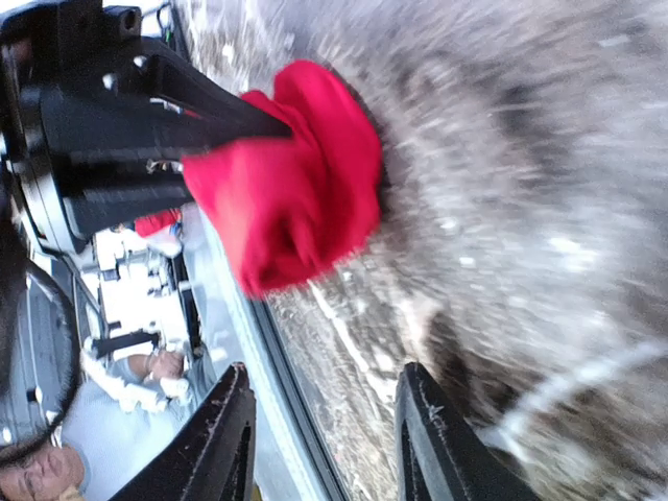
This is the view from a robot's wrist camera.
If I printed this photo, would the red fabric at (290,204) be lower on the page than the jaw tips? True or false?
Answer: false
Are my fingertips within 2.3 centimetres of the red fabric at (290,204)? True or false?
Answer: false
